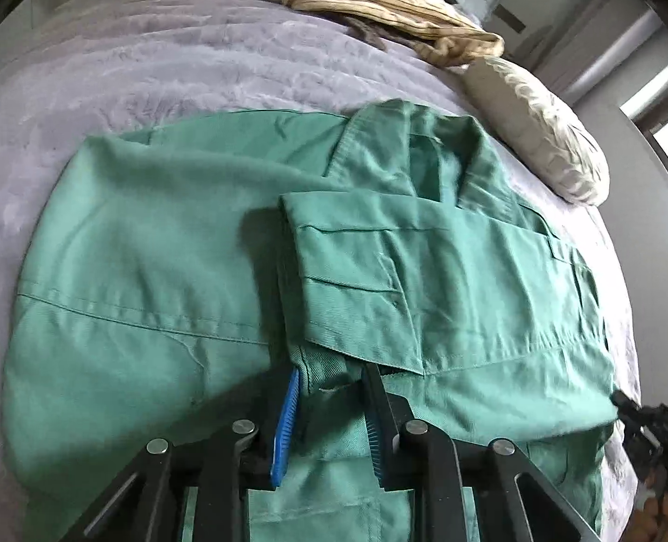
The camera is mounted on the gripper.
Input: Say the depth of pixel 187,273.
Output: Roughly 4.8 inches
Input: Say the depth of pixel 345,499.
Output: Roughly 4.2 inches
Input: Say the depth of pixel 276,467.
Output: Roughly 2.5 inches
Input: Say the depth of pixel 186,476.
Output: Roughly 2.3 inches
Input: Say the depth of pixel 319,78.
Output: Roughly 9.4 inches
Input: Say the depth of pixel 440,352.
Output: Roughly 5.9 inches
